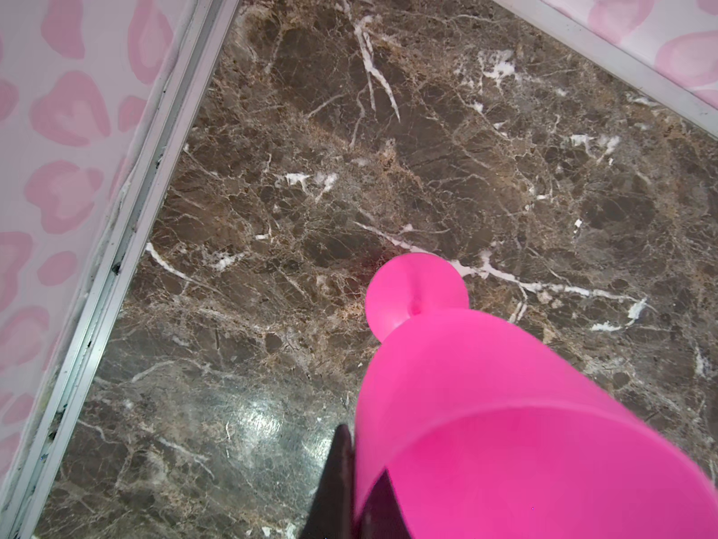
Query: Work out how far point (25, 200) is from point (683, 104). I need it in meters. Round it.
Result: 0.54 m
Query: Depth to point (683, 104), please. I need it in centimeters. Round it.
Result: 27 cm
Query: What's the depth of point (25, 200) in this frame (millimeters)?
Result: 216 mm
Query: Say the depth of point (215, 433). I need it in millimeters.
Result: 274 mm
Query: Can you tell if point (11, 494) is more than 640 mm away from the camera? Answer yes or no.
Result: no
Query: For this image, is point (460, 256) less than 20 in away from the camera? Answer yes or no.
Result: yes
